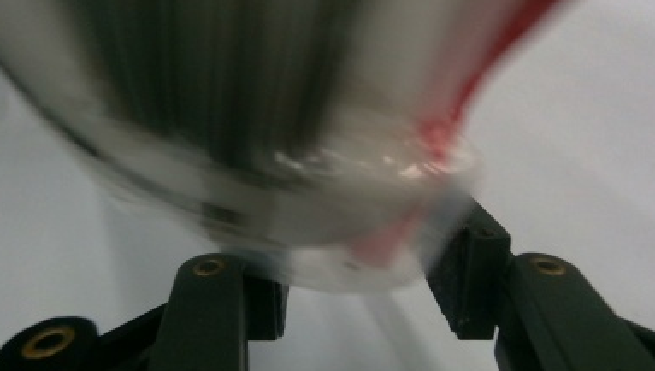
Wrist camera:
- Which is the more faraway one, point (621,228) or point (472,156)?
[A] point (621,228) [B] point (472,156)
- [B] point (472,156)
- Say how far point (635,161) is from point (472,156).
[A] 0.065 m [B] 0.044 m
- [A] 0.065 m
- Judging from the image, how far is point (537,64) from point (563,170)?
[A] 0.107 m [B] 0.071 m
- [B] 0.071 m
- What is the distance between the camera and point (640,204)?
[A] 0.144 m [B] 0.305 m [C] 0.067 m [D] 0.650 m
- [A] 0.144 m
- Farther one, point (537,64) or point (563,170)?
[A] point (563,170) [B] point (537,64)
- [B] point (537,64)
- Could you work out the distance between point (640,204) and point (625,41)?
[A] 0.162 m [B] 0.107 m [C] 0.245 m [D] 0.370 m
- [B] 0.107 m
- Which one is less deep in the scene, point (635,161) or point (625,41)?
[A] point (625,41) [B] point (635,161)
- [B] point (635,161)
